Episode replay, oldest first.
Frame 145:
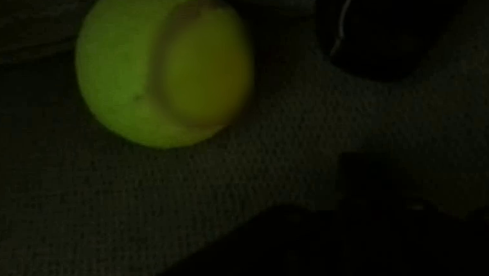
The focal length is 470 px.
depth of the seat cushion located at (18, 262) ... 0.170m
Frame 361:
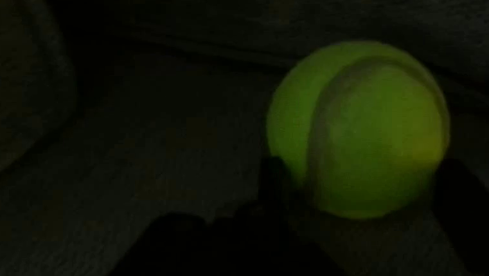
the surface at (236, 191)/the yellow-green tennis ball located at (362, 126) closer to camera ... The yellow-green tennis ball located at (362, 126)
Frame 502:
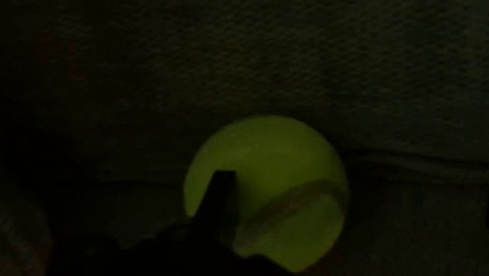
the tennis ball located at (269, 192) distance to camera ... 0.156m
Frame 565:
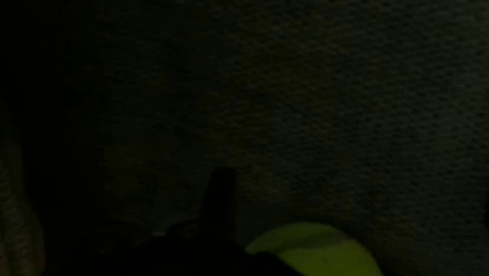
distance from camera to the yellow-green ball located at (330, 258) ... 0.167m
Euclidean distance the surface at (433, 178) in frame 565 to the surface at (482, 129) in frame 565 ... 0.023m
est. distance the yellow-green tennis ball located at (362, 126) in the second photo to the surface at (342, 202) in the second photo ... 0.028m
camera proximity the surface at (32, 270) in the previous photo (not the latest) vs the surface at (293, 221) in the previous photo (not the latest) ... The surface at (293, 221) in the previous photo (not the latest)
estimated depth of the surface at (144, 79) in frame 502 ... 0.184m
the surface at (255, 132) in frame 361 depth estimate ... 0.203m
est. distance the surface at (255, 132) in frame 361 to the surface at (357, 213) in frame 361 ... 0.062m
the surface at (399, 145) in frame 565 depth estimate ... 0.163m
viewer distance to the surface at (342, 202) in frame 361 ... 0.155m
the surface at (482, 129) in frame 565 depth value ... 0.153m
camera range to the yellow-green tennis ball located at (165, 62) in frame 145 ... 0.149m
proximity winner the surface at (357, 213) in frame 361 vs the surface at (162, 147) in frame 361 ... The surface at (357, 213) in frame 361
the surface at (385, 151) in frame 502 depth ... 0.177m
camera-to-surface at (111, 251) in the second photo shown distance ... 0.160m
